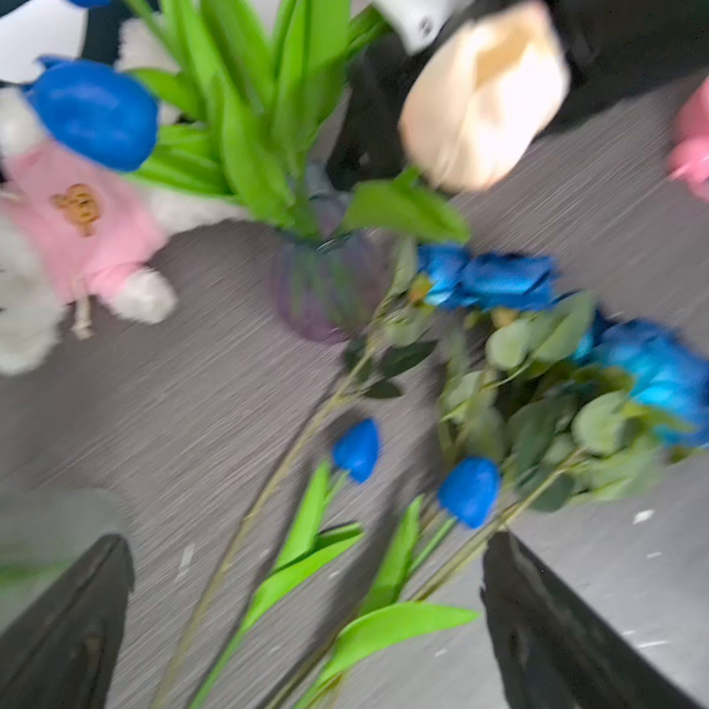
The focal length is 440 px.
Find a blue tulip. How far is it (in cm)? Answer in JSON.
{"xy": [472, 484], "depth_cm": 29.0}
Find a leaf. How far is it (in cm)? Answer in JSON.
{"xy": [402, 622], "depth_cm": 27.3}
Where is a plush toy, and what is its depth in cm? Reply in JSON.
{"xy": [64, 232], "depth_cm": 36.9}
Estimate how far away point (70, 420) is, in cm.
39.2
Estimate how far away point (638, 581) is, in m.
0.30
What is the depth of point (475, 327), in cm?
34.9
